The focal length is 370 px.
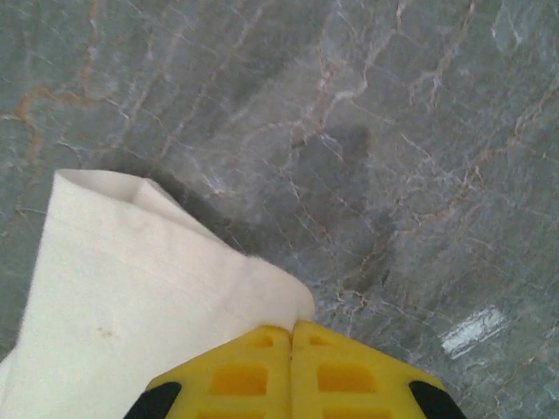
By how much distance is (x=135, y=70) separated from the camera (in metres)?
0.140

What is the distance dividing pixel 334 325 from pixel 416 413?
9.0 centimetres

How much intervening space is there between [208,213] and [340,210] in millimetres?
50

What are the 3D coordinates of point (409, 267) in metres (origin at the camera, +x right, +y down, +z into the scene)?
(0.048, 0.021, 0.137)

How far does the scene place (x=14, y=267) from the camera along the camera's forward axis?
0.518 ft

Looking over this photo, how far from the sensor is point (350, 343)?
0.255 feet

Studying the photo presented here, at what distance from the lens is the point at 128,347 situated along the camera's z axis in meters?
0.131

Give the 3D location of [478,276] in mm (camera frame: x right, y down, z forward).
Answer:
(73, 25, 134)

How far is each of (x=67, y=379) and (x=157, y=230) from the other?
6.9 cm

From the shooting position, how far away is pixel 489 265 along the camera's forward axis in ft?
0.436

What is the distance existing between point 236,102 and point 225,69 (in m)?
0.013

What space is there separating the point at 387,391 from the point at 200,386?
3.1 centimetres

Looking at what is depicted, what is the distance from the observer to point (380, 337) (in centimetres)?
14.2

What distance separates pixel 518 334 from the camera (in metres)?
0.135

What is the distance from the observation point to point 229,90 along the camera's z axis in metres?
0.136

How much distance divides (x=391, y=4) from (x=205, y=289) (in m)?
0.115

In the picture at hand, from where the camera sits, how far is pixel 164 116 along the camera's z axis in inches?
5.54

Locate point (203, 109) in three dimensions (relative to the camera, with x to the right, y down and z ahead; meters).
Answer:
(-0.028, -0.037, 0.138)

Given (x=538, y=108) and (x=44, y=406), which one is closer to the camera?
(x=538, y=108)
